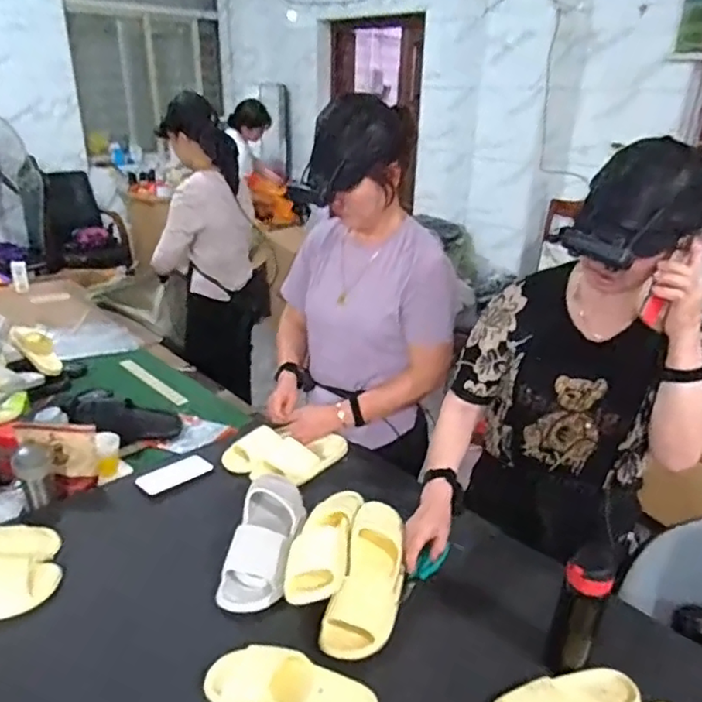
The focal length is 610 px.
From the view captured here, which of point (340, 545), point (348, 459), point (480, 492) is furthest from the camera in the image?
point (348, 459)

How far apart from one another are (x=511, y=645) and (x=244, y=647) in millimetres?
412

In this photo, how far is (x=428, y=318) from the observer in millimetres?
1361

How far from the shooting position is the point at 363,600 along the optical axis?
0.978 meters

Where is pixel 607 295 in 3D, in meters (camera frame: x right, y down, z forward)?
(0.450, -0.096, 1.079)

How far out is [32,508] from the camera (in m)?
1.263

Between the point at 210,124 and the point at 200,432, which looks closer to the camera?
the point at 200,432

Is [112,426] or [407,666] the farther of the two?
[112,426]

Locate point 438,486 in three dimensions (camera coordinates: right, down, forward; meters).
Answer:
(0.160, 0.248, 1.106)

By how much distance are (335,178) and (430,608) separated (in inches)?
32.79

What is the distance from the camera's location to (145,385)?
2080 millimetres

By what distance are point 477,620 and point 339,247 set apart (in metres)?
0.869

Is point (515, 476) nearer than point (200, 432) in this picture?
Yes

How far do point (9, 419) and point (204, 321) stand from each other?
0.862 metres

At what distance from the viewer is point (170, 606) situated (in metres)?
0.989

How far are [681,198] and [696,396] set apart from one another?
1.035 feet

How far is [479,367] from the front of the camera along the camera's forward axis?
1.181 m

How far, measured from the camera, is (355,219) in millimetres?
1321

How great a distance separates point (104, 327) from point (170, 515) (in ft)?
4.142

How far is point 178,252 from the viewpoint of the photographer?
225.2 centimetres

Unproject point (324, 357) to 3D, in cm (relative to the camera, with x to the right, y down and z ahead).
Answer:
(-6.4, 1.6, 149.7)

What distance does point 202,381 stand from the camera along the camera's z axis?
2.031m

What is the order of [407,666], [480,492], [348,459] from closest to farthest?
[407,666] → [480,492] → [348,459]
